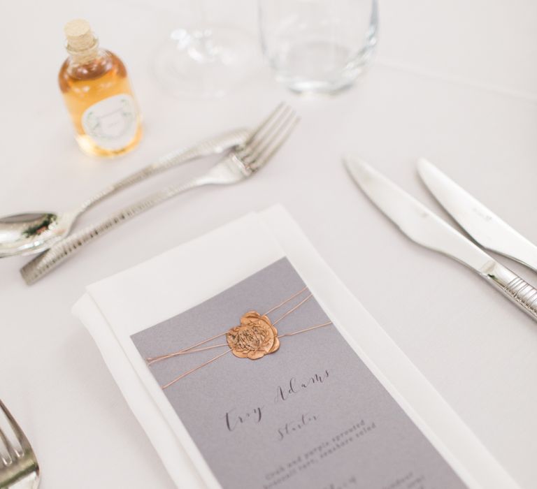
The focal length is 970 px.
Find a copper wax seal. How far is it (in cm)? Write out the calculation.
Pixel: (253, 337)
Edges: (227, 344), (277, 330)
Size in the image = √((277 − 227)² + (344 − 330)²) = 52 px
True size ≈ 2.6 cm
Distance from the camera = focal length × true size / size in the image = 970 × 2.6 / 52 = 48.5 cm
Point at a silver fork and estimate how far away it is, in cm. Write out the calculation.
Pixel: (213, 177)
Edges: (22, 275), (297, 120)
Size in the image = √((297 − 22)² + (275 − 120)²) = 316 px
True size ≈ 18.7 cm
Distance from the camera = focal length × true size / size in the image = 970 × 18.7 / 316 = 57.4 cm
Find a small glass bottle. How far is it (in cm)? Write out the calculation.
Pixel: (97, 95)
Edges: (73, 21), (118, 154)
Size in the image = √((118 − 73)² + (154 − 21)²) = 140 px
True size ≈ 8.0 cm
Distance from the camera = focal length × true size / size in the image = 970 × 8.0 / 140 = 55.4 cm
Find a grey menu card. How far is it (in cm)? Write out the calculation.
Pixel: (288, 398)
Edges: (154, 325), (461, 487)
Size in the image = √((461 − 154)² + (487 − 325)²) = 347 px
True size ≈ 16.6 cm
Distance from the camera = focal length × true size / size in the image = 970 × 16.6 / 347 = 46.4 cm
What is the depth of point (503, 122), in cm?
59.3
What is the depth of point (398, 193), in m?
0.55
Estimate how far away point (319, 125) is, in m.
0.60
